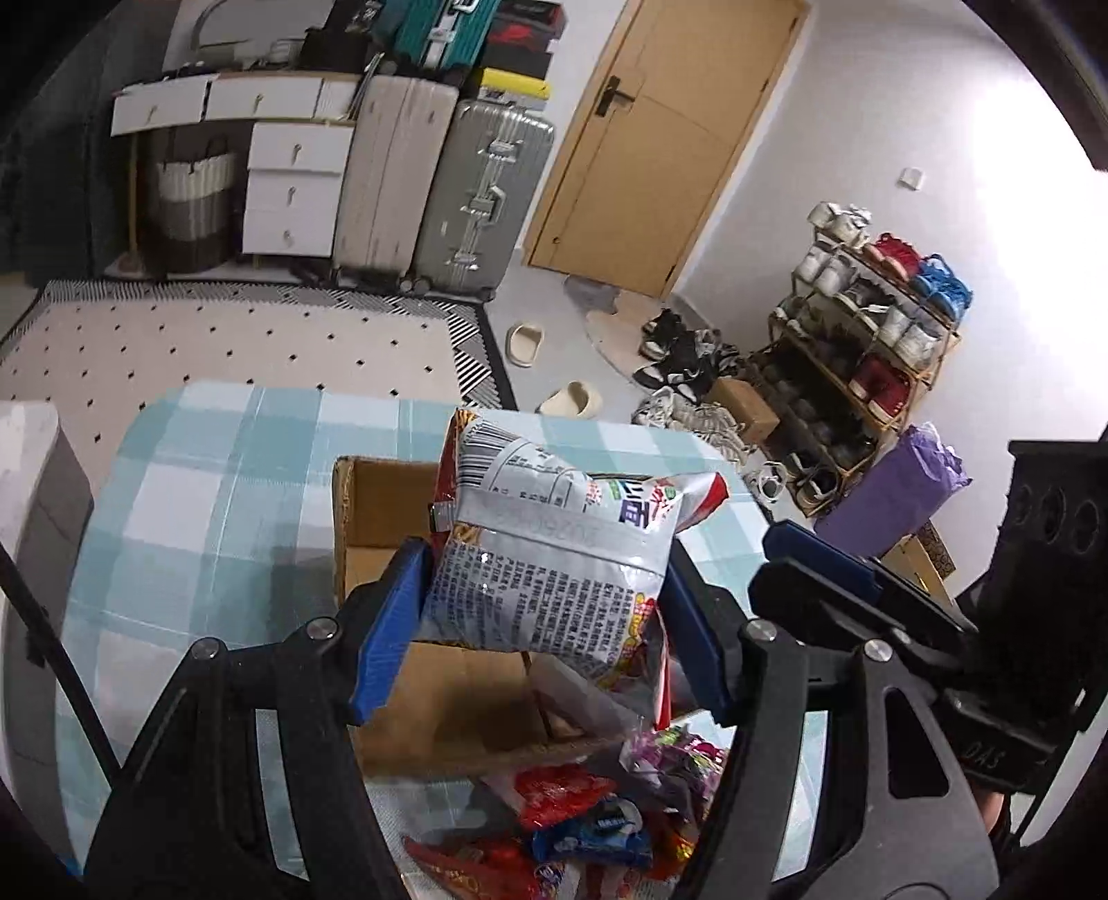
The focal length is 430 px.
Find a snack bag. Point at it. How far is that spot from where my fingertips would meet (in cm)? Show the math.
Where the fingertips would meet: pixel (540, 552), depth ≈ 13.1 cm
Snack bag: pixel (552, 557), depth ≈ 10.1 cm
Forward = object depth − fingertip depth = 10.1 − 13.1 = -3.0 cm
Right of the fingertips ≈ 0.3 cm
Down from the fingertips ≈ -0.6 cm
Distance = √(forward² + right² + down²) = √((-3.0)² + 0.3² + (-0.6)²) = 3.1 cm
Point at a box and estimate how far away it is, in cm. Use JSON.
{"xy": [733, 395], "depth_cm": 172.1}
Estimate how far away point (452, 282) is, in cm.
171.2
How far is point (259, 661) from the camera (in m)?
0.065
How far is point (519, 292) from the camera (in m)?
2.006
